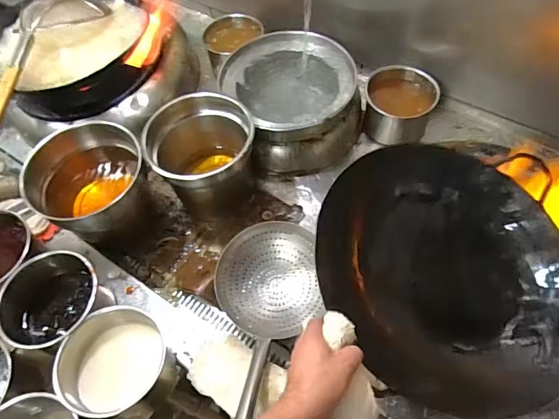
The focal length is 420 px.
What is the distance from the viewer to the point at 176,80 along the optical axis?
1113 mm

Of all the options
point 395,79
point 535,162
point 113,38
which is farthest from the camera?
point 113,38

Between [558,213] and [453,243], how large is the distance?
17.0 cm

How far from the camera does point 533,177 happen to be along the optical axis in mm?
721

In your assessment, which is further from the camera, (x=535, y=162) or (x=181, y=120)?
(x=181, y=120)

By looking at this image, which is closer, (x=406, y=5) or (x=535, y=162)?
(x=535, y=162)

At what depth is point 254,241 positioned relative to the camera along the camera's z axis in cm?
88.0

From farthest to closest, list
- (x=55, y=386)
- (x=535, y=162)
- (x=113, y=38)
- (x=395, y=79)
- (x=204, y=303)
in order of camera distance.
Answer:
(x=113, y=38) → (x=395, y=79) → (x=204, y=303) → (x=535, y=162) → (x=55, y=386)

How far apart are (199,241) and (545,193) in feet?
2.208

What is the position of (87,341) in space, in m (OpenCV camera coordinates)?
(-0.324, 0.224, 0.713)

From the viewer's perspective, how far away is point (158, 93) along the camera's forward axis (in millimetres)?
1078

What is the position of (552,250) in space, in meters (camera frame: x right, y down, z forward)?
(0.444, 0.066, 0.686)

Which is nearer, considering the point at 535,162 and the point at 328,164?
the point at 535,162

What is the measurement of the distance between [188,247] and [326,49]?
1.885 feet

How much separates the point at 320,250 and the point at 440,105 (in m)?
0.625

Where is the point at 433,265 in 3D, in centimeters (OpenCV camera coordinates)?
(26.2, 9.5, 71.7)

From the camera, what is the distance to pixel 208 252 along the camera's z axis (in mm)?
920

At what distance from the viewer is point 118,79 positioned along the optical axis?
103.9 centimetres

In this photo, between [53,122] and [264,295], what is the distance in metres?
0.713

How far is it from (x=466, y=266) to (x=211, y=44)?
33.56 inches

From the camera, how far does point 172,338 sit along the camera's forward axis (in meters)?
0.786

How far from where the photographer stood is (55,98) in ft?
3.331

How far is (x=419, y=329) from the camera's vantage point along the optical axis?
26.70 inches
